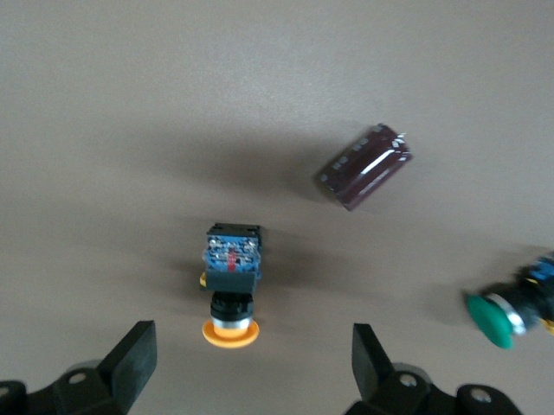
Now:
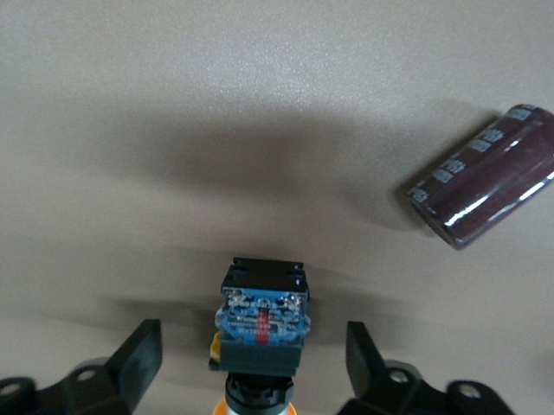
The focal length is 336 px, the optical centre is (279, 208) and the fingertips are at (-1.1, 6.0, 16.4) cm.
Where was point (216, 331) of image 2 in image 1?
[204, 273]
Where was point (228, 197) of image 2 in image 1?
[210, 183]
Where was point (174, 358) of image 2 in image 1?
[175, 294]
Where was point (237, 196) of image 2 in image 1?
[216, 182]
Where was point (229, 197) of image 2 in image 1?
[211, 183]
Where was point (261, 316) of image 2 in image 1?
[230, 253]
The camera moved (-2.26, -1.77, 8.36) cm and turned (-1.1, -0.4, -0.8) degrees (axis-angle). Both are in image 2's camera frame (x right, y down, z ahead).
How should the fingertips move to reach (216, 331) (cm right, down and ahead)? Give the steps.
In image 1: (204, 273)
Lens distortion: small
With the camera's turn undone = (204, 273) rotated by (1.1, 0.4, 0.8) degrees = (206, 265)
Disparity in y = 265 − 331 = -66 px
Pixels from centre = 265 − 208 = 57 px
Depth = (focal length × move down − pixels from centre × move ahead) / disparity = (336 × (-1.77) − 57 × 8.36) / (-66) = (-594.72 − 476.52) / (-66) = -1071.24 / (-66) = 16.2 cm
Right of the camera = (x − centre x) × depth / focal length = (216 − 279) × 16.2 / 336 = -3.0 cm
Down from the camera = (y − centre y) × depth / focal length = (331 − 208) × 16.2 / 336 = 5.9 cm
Offset = (right, down, depth) − fingertips = (-3.0, 5.9, 16.2) − (-1.1, 6.0, 16.4) = (-1.9, -0.1, -0.2) cm
Between the fingers? yes
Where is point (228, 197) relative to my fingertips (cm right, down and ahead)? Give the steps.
In image 1: (210, 183)
Lens distortion: small, but the shift is too small to rely on once the turn is undone
Estimated depth ≈ 14.4 cm
Right of the camera = (x − centre x) × depth / focal length = (228 − 279) × 14.4 / 336 = -2.2 cm
Down from the camera = (y − centre y) × depth / focal length = (197 − 208) × 14.4 / 336 = -0.5 cm
Offset = (right, down, depth) − fingertips = (-2.2, -0.5, 14.4) − (-1.1, 6.0, 16.4) = (-1.1, -6.5, -2.0) cm
Between the fingers? no
